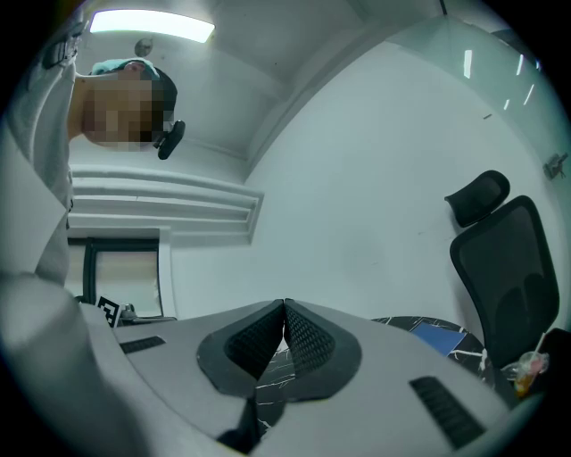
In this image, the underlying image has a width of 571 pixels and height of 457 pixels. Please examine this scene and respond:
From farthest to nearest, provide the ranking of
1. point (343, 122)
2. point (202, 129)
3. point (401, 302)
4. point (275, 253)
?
point (202, 129) → point (275, 253) → point (343, 122) → point (401, 302)

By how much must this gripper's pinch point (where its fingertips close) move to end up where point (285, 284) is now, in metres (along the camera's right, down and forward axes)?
(-0.001, 0.435, 1.097)

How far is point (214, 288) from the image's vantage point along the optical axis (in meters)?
1.231

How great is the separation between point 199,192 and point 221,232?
54.2 centimetres

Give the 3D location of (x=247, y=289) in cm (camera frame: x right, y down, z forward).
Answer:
(-44.0, 66.5, 144.8)

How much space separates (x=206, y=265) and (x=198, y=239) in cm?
29.8

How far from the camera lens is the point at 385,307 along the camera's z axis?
59.7cm

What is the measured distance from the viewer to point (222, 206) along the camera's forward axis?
1521 millimetres

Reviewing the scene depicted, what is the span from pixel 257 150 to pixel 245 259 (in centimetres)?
165.0

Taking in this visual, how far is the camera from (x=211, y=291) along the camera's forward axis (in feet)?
3.943

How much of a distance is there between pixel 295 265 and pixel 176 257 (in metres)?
1.161

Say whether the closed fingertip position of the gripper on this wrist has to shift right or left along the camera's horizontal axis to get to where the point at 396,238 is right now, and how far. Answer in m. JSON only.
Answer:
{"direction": "right", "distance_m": 0.591}

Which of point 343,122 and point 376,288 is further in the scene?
point 343,122

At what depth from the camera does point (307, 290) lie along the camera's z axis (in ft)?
3.330

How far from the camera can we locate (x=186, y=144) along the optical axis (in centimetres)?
151.9

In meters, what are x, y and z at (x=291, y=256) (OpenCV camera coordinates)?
(0.047, 0.217, 1.157)

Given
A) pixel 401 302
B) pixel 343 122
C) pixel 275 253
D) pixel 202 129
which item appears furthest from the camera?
pixel 202 129

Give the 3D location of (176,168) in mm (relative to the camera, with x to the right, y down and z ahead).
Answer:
(-1390, -806, 1336)

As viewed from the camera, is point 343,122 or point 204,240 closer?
point 343,122

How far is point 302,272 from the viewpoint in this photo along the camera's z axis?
3.493ft

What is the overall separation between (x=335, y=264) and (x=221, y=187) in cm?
118.8

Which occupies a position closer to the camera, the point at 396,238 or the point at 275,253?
the point at 396,238

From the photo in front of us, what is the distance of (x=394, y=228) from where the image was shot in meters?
0.602

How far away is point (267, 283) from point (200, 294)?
698 millimetres

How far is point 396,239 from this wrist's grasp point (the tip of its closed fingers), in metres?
0.766

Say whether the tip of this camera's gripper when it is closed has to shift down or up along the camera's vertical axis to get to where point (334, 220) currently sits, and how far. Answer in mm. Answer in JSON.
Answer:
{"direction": "up", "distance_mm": 132}

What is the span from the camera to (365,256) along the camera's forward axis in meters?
0.716
